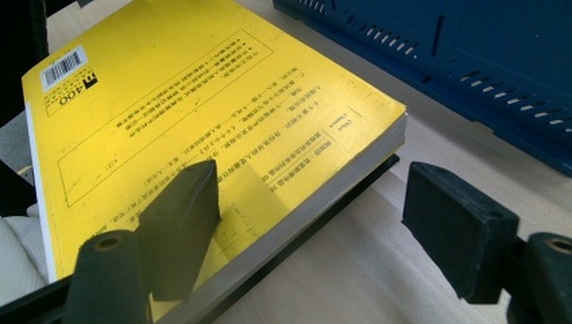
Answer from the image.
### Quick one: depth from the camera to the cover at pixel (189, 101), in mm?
Approx. 147mm.

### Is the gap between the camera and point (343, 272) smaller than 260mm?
Yep.

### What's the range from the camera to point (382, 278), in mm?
Approx. 132mm.

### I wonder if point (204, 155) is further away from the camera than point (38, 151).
Nope.

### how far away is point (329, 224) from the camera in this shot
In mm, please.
Approx. 151mm.

